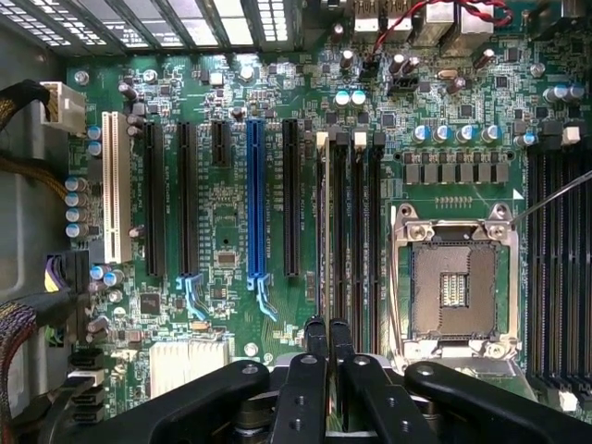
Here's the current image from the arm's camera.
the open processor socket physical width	0.077 meters
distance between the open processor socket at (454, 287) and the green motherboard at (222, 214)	0.144 meters
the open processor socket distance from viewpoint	0.214 meters
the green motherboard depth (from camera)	0.218 meters
